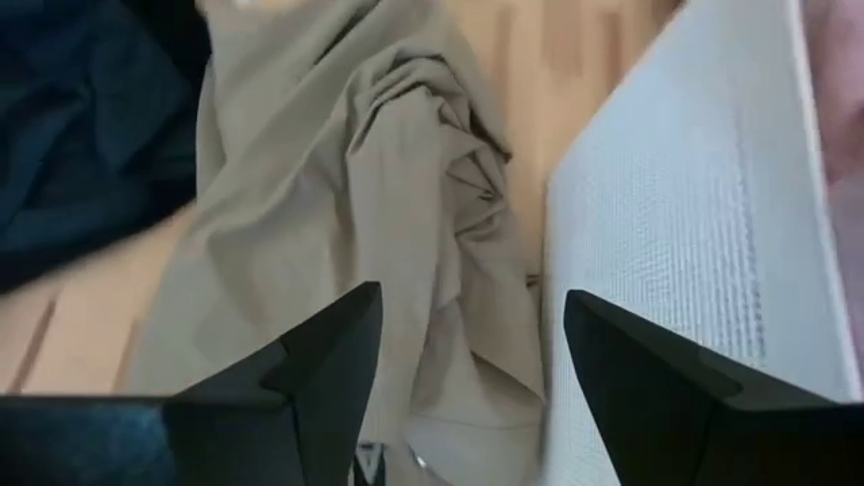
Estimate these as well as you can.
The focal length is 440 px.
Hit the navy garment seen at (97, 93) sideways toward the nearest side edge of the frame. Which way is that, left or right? left
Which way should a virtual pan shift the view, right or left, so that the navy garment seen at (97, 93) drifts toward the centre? left
